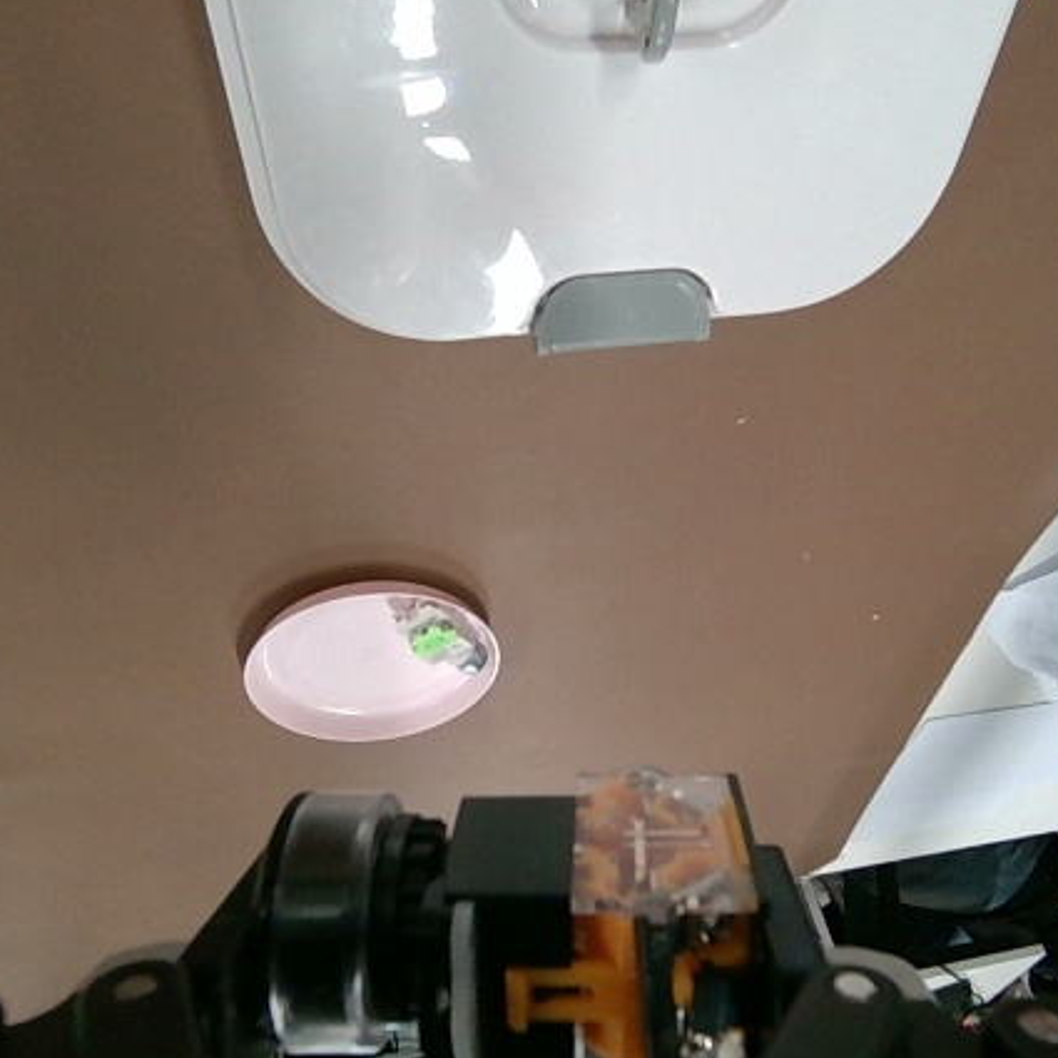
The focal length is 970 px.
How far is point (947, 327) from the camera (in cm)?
58.1
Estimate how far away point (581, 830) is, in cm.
13.3
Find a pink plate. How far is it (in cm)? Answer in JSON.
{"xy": [334, 668], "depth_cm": 68.8}
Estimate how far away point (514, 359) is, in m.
0.533
